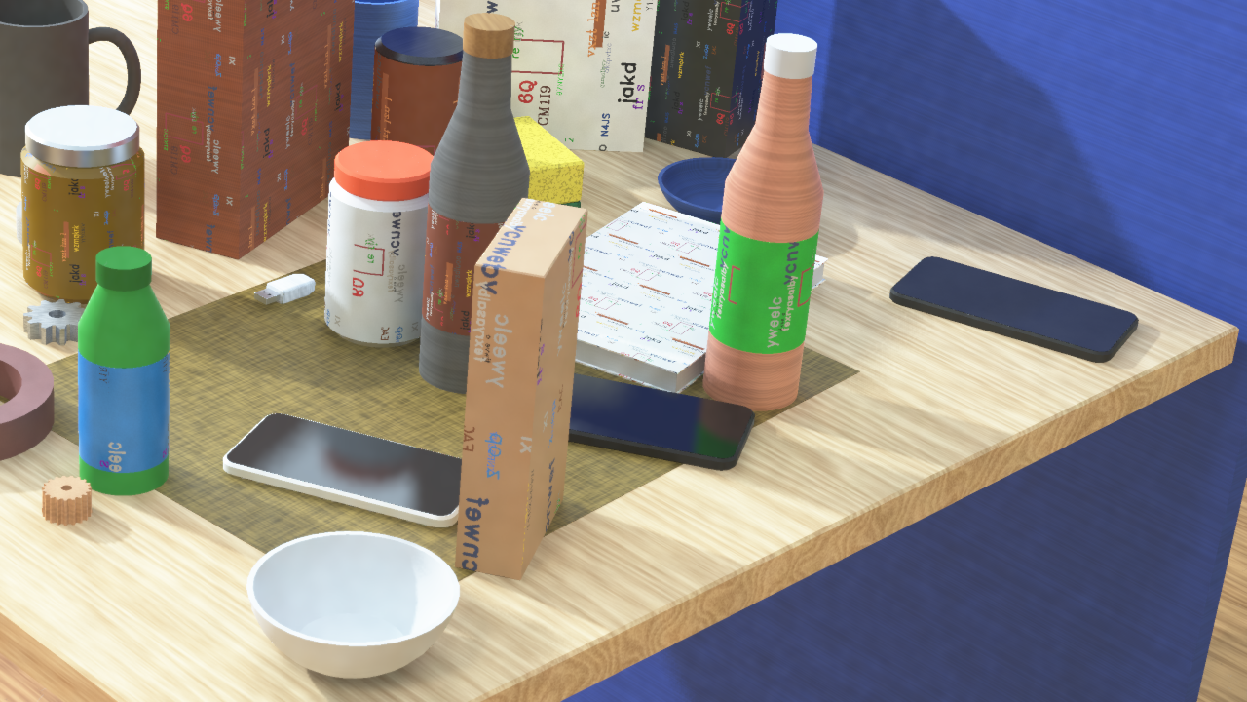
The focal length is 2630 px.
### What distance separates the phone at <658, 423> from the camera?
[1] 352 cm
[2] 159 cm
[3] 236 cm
2

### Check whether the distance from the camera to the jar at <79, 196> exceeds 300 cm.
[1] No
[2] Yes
1

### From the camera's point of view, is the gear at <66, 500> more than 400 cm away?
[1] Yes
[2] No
2

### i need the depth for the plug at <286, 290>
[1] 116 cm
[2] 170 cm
2

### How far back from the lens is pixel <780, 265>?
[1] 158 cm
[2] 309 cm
1

